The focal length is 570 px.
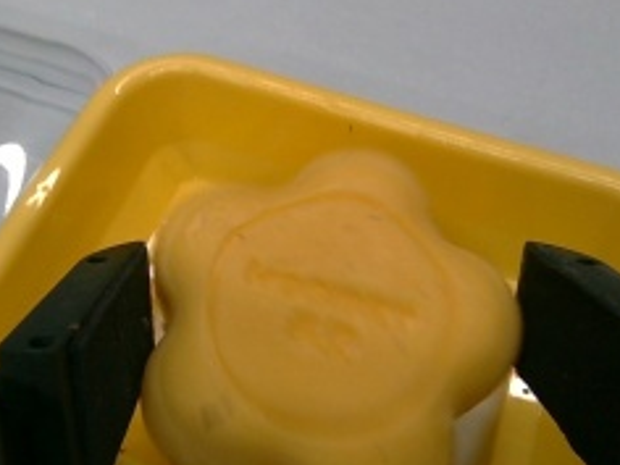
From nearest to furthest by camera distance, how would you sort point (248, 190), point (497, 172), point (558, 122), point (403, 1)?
point (248, 190) → point (497, 172) → point (558, 122) → point (403, 1)

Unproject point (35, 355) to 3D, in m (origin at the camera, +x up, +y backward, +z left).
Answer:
(-0.014, -0.062, 0.031)

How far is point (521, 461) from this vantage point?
11.6 centimetres

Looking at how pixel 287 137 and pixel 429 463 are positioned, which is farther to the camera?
pixel 287 137

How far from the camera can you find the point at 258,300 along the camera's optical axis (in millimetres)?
89

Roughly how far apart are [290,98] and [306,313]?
56mm

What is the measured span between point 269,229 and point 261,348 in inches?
0.81

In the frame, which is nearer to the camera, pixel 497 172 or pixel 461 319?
pixel 461 319

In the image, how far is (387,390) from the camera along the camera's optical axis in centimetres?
8.5

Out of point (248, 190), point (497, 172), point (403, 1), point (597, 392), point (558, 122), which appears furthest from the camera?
point (403, 1)

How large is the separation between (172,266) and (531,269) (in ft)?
0.191

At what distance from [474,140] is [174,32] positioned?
11.1 cm

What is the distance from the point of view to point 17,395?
6.3 centimetres

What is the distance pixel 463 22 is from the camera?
0.193 meters

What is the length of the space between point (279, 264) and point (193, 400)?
0.083 ft

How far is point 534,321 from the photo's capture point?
9.1cm

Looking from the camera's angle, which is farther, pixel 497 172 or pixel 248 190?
pixel 497 172

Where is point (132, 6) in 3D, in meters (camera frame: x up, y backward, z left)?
(0.075, -0.192, 0.060)

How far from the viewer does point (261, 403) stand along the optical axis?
0.084 m

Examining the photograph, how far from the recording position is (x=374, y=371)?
0.086 meters

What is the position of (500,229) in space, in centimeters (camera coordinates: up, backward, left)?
(0.0, -13.0, -4.3)

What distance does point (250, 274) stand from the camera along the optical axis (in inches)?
3.60
